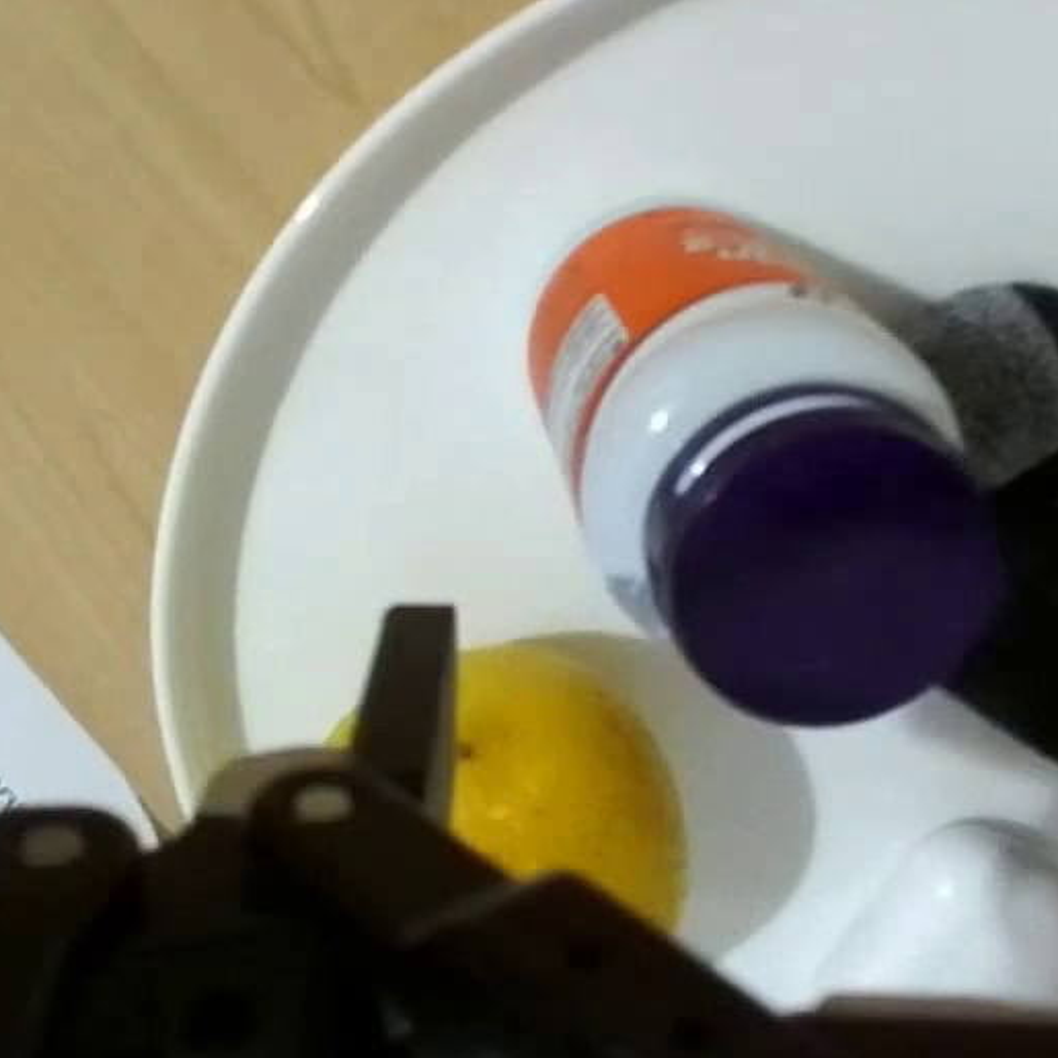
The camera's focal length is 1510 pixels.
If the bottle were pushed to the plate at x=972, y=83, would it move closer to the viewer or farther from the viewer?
farther
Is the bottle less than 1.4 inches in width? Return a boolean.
false
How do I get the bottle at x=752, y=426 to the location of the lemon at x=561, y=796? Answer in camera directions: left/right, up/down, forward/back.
0.9 inches to the left / 2.2 inches down / 2.6 inches forward
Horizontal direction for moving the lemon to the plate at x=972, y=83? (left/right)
right
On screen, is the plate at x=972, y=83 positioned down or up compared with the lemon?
up
